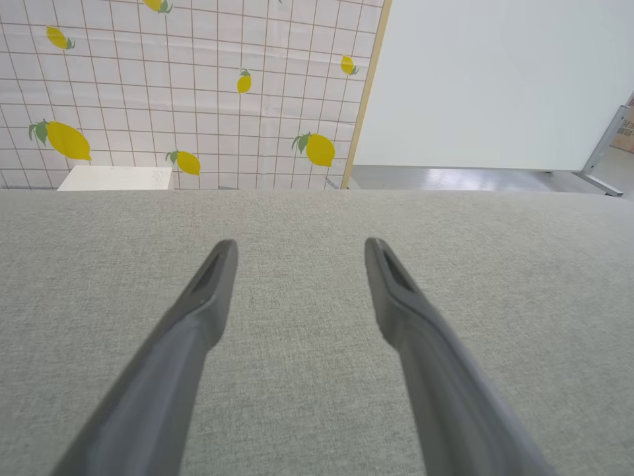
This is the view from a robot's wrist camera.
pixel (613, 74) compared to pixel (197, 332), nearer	Pixel (197, 332).
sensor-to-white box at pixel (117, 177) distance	69.3 cm.
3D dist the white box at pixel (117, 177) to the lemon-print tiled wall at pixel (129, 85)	20.5 cm.
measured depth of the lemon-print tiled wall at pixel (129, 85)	62.5 cm.
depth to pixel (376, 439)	15.1 cm.
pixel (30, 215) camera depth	23.4 cm.
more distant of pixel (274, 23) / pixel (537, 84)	Pixel (537, 84).
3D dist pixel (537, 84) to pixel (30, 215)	141.1 cm.
